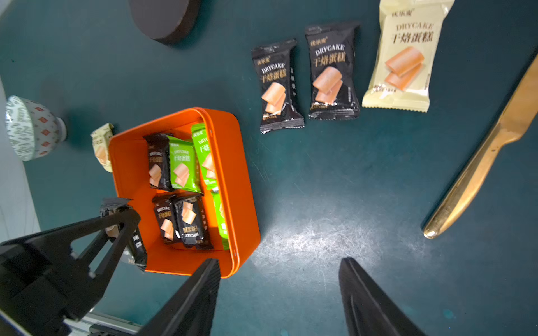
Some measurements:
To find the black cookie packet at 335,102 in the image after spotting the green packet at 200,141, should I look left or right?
right

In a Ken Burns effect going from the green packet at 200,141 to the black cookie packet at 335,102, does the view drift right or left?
right

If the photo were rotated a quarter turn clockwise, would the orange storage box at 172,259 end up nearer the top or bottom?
top

